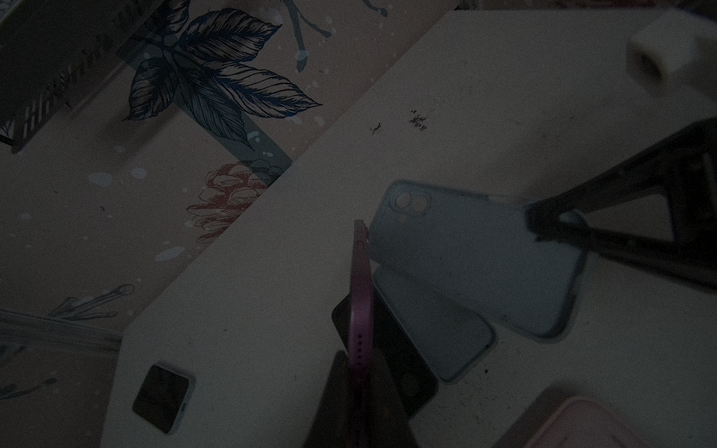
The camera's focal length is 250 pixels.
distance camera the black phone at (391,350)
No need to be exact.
~29 centimeters.
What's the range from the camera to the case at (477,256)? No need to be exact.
~17 centimeters.
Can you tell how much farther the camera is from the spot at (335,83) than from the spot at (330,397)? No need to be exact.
~53 centimeters.
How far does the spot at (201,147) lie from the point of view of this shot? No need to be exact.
~54 centimeters.
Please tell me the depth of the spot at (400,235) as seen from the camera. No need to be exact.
~21 centimeters.
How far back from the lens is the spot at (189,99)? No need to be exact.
~49 centimeters.
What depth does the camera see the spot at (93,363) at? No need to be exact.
~60 centimeters.
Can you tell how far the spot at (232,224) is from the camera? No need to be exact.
~63 centimeters.
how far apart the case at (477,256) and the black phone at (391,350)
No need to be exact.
~17 centimeters.
